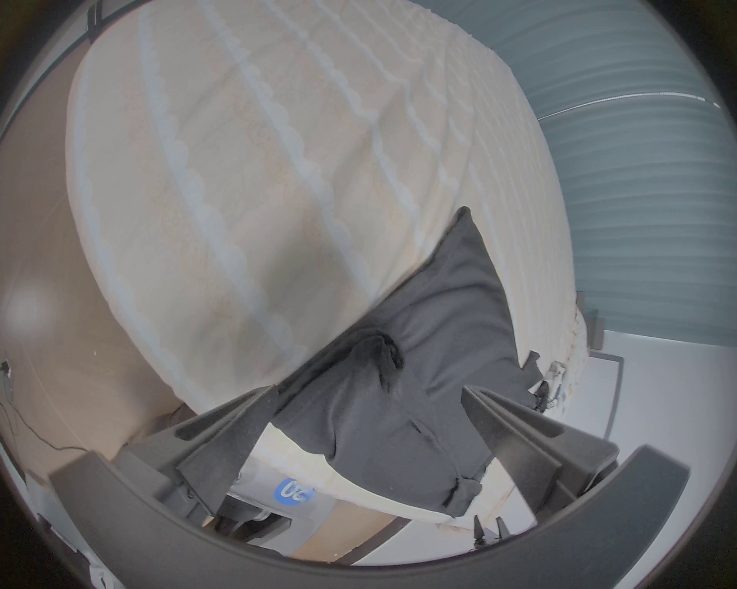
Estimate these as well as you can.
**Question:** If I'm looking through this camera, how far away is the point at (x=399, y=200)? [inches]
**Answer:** 6.7

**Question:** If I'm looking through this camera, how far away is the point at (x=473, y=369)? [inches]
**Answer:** 9.6

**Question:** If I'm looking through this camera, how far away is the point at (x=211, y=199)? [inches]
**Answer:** 3.8

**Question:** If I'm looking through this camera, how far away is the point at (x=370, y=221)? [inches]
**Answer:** 6.2

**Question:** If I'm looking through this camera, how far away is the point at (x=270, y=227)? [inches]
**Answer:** 4.7

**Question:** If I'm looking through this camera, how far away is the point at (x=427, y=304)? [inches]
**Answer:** 7.3

